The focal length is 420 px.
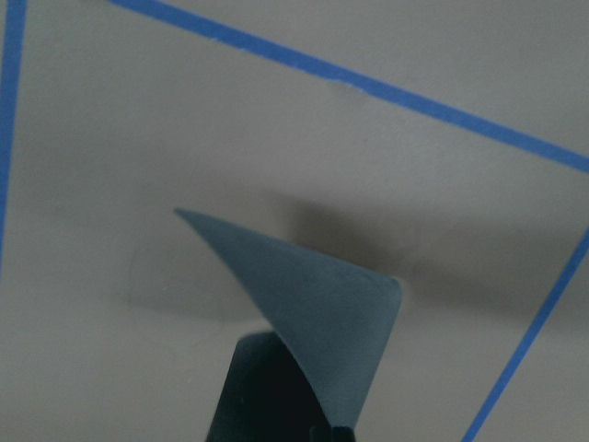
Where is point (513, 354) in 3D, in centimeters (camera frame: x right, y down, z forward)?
(16.8, 10.5, 32.7)

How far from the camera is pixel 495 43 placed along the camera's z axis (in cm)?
26.1

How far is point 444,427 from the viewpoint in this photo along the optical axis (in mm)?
345

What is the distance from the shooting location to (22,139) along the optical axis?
257 mm

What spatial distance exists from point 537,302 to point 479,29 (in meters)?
0.20

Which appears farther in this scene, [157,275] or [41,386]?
[41,386]

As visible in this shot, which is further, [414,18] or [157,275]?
[157,275]

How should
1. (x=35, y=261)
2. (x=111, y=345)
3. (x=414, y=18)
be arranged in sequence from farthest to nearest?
1. (x=111, y=345)
2. (x=35, y=261)
3. (x=414, y=18)

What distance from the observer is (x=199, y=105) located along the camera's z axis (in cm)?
25.6

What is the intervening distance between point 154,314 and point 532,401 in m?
0.30

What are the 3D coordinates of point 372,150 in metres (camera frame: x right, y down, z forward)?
(0.050, -0.044, 0.273)

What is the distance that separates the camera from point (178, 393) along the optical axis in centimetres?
32.1

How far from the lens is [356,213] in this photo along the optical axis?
0.28 m

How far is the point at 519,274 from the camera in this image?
306 mm

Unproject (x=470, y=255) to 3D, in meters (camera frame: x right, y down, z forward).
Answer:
(0.124, 0.025, 0.298)

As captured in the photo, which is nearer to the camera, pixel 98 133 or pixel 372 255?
pixel 98 133

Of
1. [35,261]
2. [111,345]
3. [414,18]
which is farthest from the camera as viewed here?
[111,345]

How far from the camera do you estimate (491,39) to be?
0.852 ft

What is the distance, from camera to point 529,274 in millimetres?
306

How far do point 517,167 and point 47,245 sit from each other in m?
0.32

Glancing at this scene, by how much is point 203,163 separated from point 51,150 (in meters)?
0.09

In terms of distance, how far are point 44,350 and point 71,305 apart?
4.4 centimetres

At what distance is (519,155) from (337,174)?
0.12 metres
